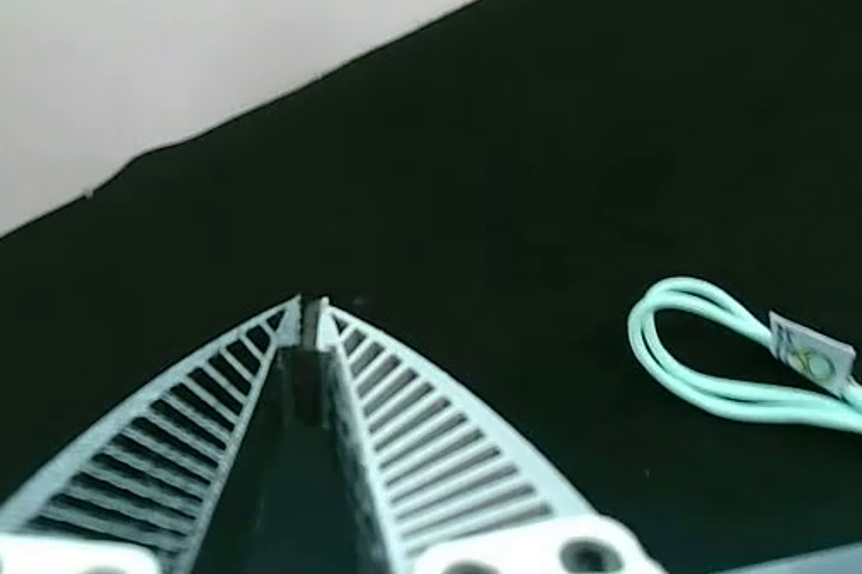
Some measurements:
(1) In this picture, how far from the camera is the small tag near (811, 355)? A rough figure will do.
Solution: 28 cm or so.
